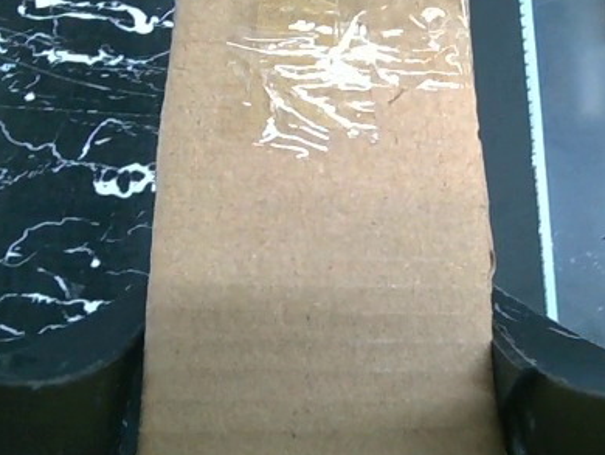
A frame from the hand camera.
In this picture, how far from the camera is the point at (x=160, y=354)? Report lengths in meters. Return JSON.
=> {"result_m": 0.084}
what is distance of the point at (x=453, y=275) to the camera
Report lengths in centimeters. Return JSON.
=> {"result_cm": 8.8}
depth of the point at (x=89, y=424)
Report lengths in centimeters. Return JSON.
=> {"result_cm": 7.1}
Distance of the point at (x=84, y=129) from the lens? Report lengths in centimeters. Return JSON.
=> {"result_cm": 46.1}
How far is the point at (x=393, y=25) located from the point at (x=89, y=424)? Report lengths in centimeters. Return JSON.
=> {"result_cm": 7.2}
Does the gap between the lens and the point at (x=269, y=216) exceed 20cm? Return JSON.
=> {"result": false}
